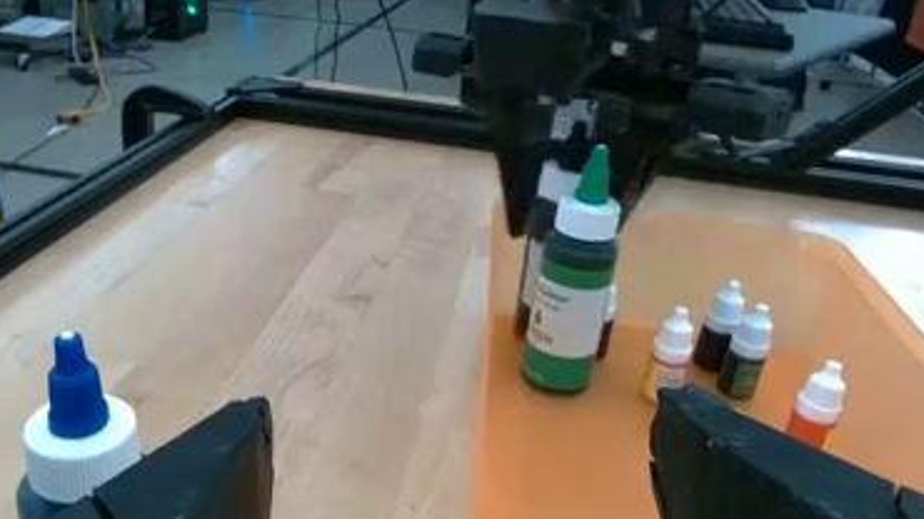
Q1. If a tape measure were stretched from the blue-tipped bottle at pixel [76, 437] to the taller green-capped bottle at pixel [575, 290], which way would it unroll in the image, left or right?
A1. Right.

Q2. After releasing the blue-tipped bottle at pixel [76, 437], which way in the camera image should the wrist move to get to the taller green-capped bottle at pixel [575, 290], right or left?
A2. Right.

